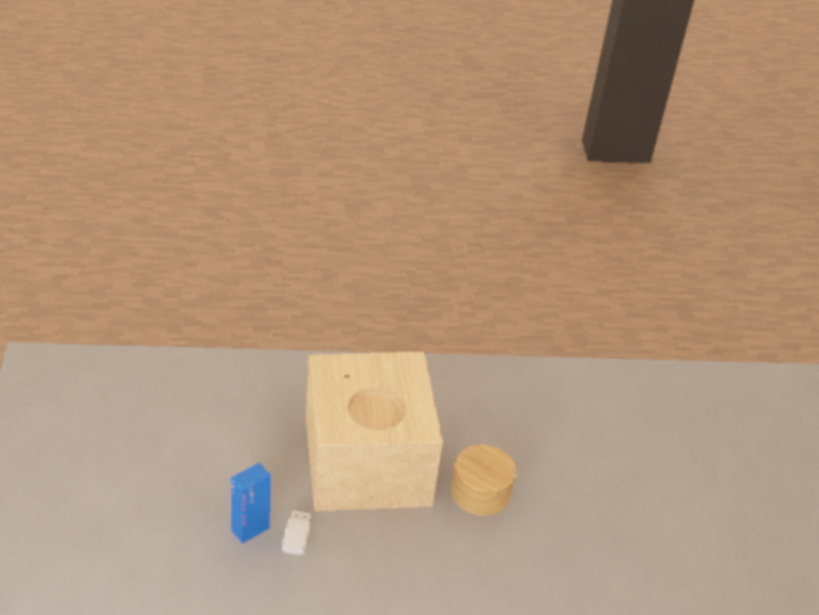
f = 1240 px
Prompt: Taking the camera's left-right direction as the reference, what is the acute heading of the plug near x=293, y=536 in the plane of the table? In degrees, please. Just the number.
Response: 83

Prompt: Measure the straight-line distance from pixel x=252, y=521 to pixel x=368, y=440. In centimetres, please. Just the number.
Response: 10.4

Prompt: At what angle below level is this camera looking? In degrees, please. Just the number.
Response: 42

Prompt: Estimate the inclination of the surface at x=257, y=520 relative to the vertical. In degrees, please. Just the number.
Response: 0

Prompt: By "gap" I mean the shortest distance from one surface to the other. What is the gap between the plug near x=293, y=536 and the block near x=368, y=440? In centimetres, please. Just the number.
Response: 0.8

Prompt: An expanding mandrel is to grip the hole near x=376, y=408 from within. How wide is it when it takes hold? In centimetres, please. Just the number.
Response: 4.3

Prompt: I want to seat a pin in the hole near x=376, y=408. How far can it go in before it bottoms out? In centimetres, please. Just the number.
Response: 1.0

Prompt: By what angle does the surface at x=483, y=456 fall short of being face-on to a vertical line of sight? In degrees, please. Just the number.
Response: 0

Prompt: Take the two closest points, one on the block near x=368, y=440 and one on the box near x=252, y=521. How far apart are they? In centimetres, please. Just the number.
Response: 3.8

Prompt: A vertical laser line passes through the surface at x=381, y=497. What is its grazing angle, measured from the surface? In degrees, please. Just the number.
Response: 0

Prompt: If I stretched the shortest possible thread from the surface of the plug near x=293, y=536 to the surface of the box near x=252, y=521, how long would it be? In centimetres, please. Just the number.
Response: 1.2

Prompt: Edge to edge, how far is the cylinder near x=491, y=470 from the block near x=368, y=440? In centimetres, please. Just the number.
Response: 1.7

